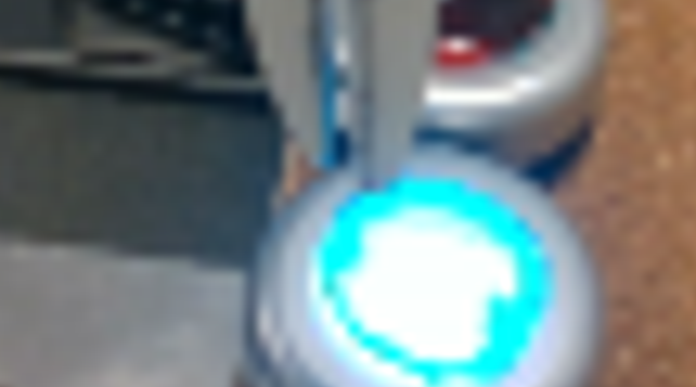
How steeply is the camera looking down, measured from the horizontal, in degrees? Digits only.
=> 55
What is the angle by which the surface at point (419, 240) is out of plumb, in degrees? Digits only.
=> 86
